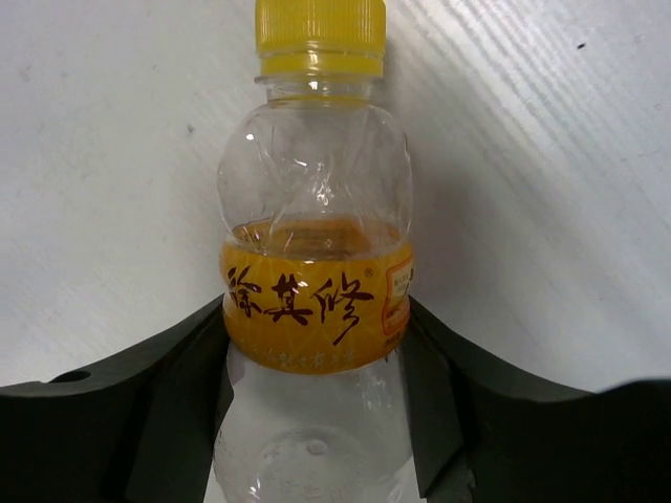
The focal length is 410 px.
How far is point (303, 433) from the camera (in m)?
0.124
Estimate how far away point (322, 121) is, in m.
0.106
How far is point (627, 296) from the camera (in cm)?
13.6
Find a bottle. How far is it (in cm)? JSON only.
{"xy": [316, 180], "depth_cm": 10.5}
